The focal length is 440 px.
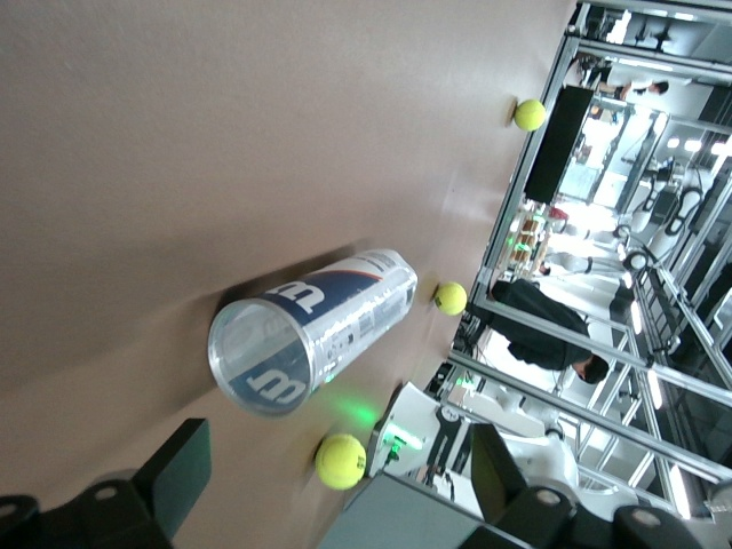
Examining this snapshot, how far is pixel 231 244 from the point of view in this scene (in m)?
0.263

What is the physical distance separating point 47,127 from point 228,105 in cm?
8.8

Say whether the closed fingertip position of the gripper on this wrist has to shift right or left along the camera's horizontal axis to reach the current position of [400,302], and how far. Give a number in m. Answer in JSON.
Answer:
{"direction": "right", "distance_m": 0.038}

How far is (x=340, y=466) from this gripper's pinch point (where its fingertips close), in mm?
435

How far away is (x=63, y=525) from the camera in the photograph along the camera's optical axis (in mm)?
101

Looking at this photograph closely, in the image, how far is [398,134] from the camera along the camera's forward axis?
0.433 meters

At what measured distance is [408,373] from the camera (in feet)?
3.318

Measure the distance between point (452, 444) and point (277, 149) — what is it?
791 millimetres

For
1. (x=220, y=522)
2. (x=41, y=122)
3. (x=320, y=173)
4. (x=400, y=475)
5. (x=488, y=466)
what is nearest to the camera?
(x=488, y=466)

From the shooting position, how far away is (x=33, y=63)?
14.0cm

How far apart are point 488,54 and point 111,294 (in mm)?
617

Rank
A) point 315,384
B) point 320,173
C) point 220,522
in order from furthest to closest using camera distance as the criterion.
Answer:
1. point 220,522
2. point 320,173
3. point 315,384

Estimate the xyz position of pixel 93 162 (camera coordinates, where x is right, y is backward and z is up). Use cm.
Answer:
(-10.6, -16.8, 4.5)

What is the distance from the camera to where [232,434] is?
349 millimetres

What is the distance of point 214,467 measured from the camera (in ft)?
1.121

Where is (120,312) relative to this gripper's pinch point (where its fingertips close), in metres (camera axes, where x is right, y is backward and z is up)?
(-0.106, -0.042, 0.047)

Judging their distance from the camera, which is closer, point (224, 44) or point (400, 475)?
point (224, 44)

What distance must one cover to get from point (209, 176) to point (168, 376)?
0.117 metres

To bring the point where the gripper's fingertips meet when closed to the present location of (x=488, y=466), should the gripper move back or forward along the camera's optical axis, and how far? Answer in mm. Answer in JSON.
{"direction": "back", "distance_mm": 38}

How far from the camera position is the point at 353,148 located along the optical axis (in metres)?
0.360

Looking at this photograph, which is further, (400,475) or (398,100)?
(400,475)

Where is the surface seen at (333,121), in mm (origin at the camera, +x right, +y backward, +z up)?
(-26, -316, 112)

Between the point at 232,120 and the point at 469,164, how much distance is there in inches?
24.56

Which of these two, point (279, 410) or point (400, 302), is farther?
point (400, 302)

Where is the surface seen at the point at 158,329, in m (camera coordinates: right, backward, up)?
(-0.111, -0.233, -0.027)

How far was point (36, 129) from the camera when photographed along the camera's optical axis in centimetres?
14.7

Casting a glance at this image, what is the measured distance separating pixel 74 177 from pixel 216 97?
0.078 m
